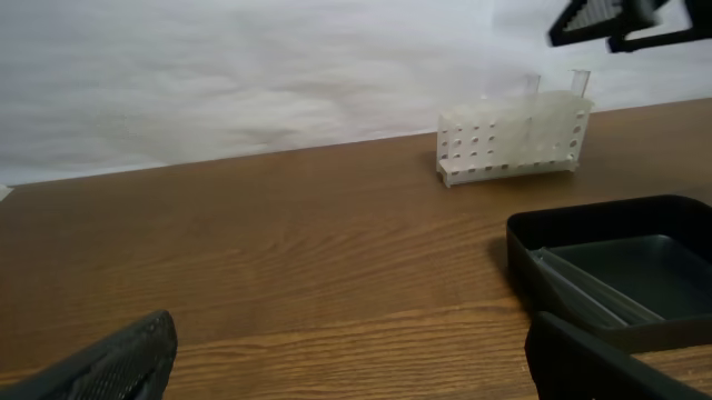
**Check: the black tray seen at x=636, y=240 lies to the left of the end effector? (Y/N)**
N

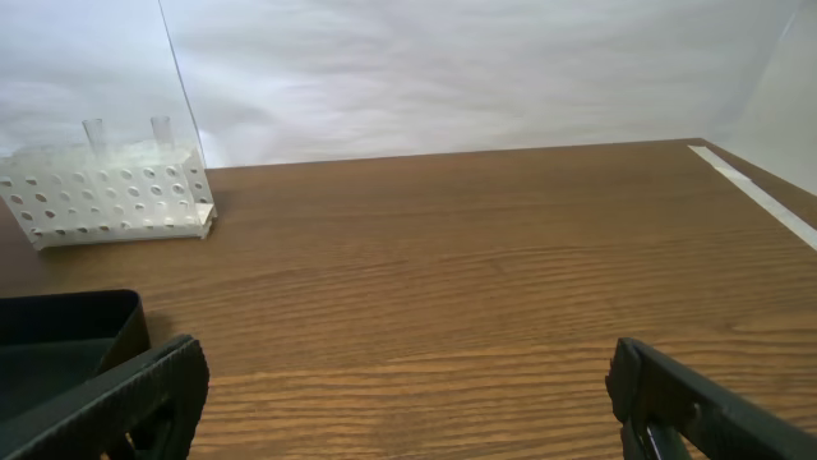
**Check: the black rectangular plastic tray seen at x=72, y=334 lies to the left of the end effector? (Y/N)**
Y

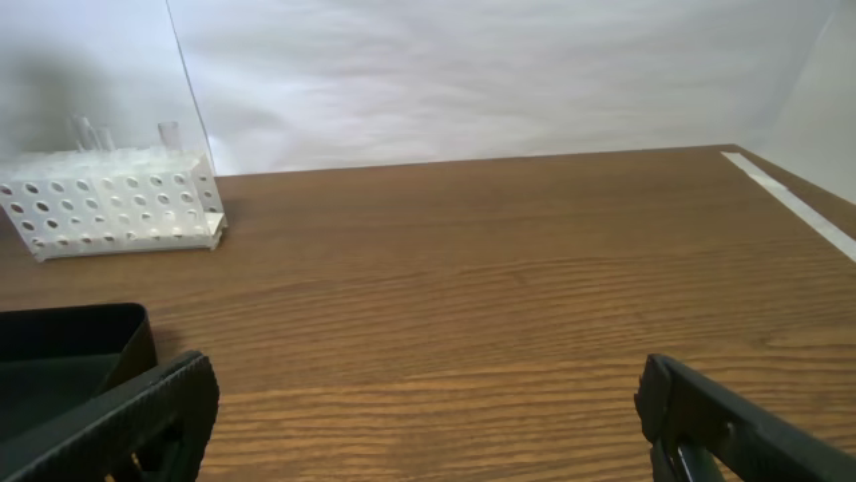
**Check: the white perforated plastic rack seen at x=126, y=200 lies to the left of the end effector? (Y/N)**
Y

